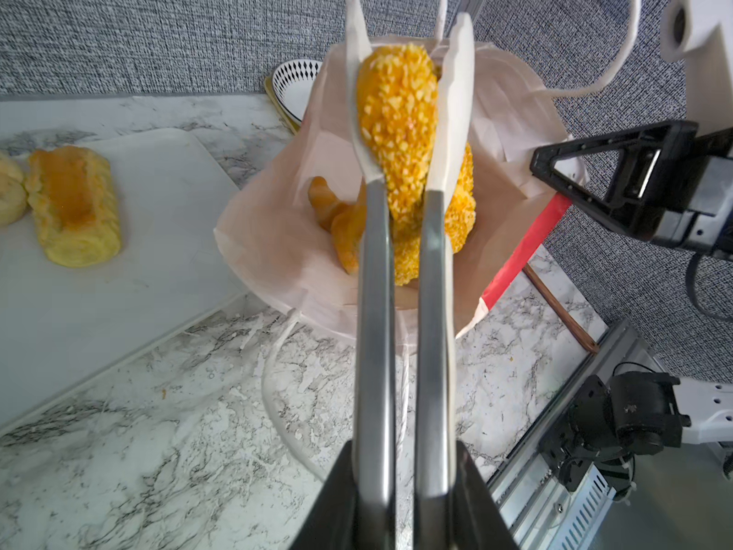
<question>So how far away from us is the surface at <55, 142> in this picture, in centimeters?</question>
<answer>about 42.9cm</answer>
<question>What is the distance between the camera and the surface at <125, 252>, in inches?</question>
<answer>about 15.2in</answer>
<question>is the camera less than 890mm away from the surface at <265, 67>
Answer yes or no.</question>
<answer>yes</answer>
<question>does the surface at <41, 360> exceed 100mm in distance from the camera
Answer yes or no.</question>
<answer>yes</answer>
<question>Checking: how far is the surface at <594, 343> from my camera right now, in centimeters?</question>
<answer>about 54.7cm</answer>
